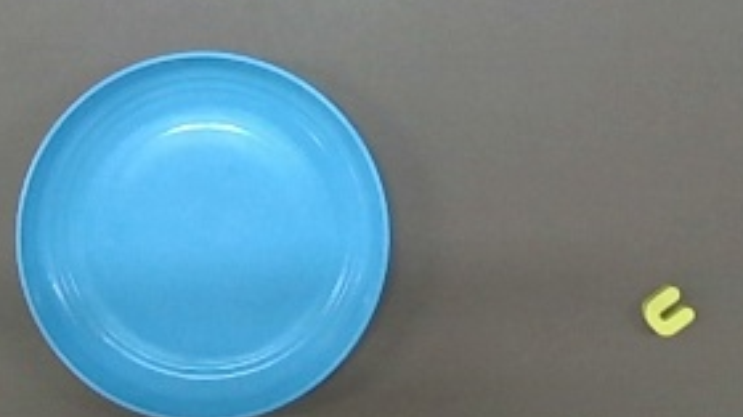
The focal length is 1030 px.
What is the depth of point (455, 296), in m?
0.572
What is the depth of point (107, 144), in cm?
55.9
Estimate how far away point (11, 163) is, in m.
0.564
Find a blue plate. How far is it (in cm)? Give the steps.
Location: (200, 229)
Opposite edges: (19, 237), (388, 237)
Size in the image = 388 - 19 = 369 px
Real size ≈ 19.6 cm
Distance = focal length × real size / size in the image = 1030 × 19.6 / 369 = 54.7 cm
